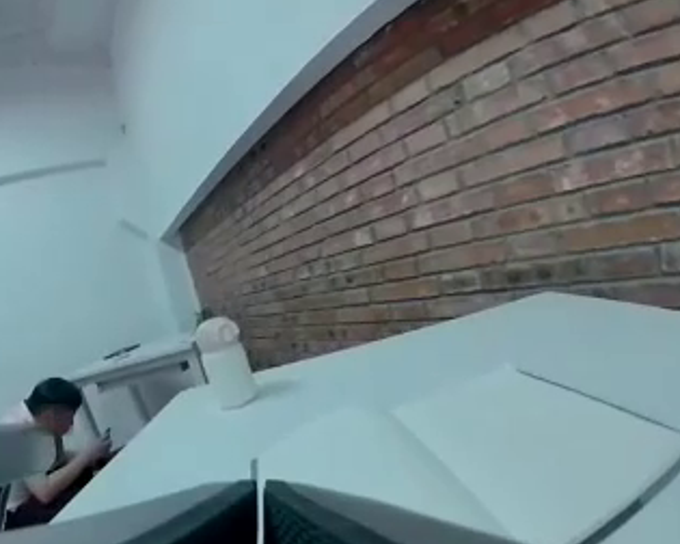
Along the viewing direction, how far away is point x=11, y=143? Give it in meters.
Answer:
Depth: 1.50 m.
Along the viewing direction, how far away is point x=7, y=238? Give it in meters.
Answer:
Depth: 1.40 m.
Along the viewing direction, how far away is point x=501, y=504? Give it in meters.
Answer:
Depth: 0.17 m.
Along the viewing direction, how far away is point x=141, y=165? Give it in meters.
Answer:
Depth: 2.00 m.
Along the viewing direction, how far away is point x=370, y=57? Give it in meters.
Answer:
Depth: 0.83 m.
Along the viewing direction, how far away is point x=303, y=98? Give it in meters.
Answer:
Depth: 1.03 m.
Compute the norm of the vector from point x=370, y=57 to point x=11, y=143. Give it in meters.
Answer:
I get 2.39 m.
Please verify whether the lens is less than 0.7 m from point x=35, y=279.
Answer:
No.
